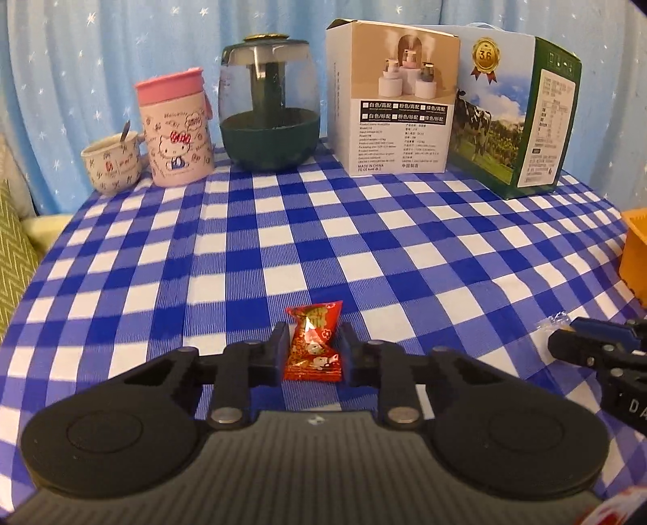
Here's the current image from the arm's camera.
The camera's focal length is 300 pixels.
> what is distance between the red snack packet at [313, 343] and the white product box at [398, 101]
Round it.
27 cm.
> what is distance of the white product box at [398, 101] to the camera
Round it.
29 cm.
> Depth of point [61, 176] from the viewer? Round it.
66 cm.
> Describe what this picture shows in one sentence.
A black gripper reaches around a small shiny packet on a checked tablecloth, with cups, a clear-sided container and two boxes standing further back in front of a starry curtain.
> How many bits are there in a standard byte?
Eight bits
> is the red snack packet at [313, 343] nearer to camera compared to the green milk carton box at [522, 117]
Yes.
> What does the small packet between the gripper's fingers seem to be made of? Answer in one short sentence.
It seems to be made of shiny plastic or foil film.
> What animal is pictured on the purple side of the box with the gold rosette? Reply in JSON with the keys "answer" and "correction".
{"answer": "a cow", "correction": "The box has no purple side; the narrow side with the white label is green."}
